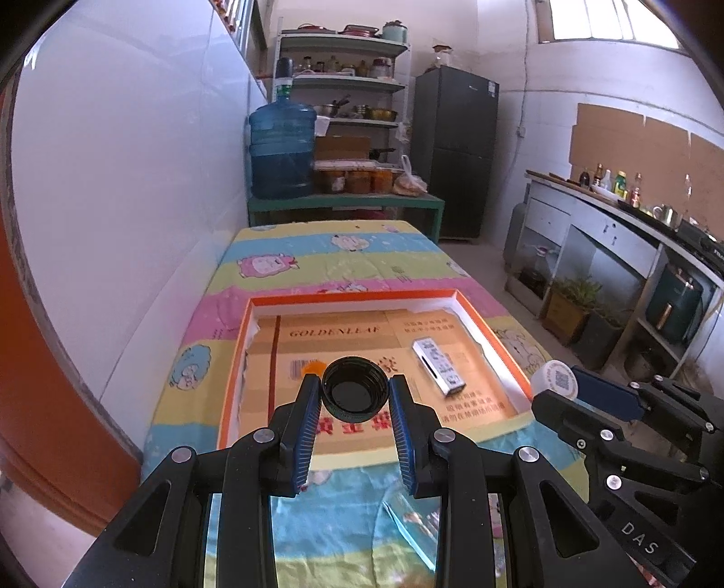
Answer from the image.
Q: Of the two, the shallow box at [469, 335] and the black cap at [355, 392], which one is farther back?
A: The shallow box is farther.
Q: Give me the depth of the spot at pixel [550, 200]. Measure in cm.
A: It's 110.1 cm away.
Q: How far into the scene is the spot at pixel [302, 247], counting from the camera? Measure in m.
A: I'd say 0.597 m.
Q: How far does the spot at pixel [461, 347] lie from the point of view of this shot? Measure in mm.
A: Close to 339 mm.
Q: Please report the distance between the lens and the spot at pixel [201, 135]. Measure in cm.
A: That's 38.8 cm.
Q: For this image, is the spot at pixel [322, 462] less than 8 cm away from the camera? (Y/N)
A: N.
